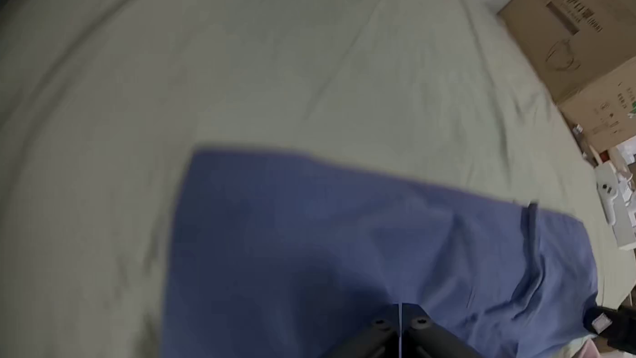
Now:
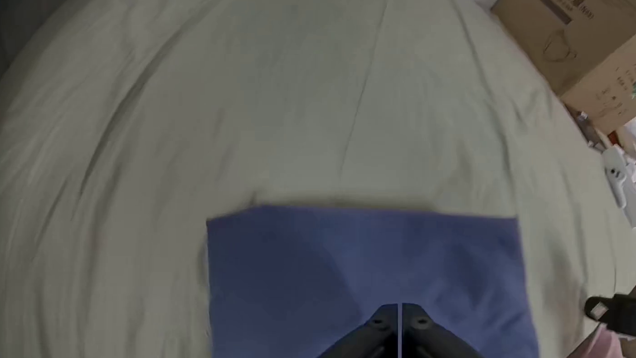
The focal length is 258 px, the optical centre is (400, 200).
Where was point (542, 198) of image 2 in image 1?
[538, 193]
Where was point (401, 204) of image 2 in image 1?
[380, 162]
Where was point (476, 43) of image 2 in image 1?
[480, 35]
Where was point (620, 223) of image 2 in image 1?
[609, 240]
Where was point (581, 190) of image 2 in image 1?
[575, 196]
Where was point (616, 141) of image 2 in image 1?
[608, 159]
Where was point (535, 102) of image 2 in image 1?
[534, 102]
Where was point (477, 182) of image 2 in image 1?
[471, 159]
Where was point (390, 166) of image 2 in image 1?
[372, 118]
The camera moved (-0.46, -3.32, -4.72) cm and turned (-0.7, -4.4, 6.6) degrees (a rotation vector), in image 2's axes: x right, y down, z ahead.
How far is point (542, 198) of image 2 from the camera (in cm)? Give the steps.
In image 1: (538, 193)
Lens distortion: too large to triangulate
Depth: about 35.3 cm
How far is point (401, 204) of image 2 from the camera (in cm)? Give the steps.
In image 1: (380, 162)
Lens distortion: small
Corrected for the turn = (380, 162) rotated by (0.7, 4.4, -6.6) degrees = (395, 160)
Shift in y = 160 - 204 = -44 px
Pixels from centre = 160 - 200 = -40 px
Depth = (focal length * move down - pixels from centre * move ahead) / shift = (258 * (-3.32) - (-40) * (-4.72)) / (-44) = (-856.56 - 188.8) / (-44) = -1045.36 / (-44) = 23.8 cm
